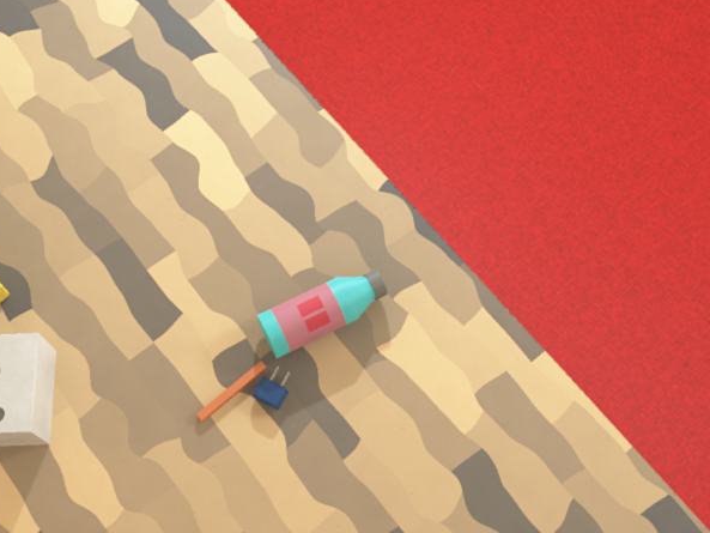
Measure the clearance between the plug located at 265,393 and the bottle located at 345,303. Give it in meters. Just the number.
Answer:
0.008
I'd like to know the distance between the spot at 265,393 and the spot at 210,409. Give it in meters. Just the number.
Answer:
0.060
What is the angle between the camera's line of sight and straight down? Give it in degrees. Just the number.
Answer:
20
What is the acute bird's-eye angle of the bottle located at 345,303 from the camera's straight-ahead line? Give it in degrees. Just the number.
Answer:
61
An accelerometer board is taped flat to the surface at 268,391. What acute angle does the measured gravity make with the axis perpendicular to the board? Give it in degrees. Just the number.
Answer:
1
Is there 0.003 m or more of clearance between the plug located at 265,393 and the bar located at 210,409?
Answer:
yes
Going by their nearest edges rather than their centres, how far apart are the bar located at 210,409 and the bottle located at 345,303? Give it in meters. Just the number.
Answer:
0.014
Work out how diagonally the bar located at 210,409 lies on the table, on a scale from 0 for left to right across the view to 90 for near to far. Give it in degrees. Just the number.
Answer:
41
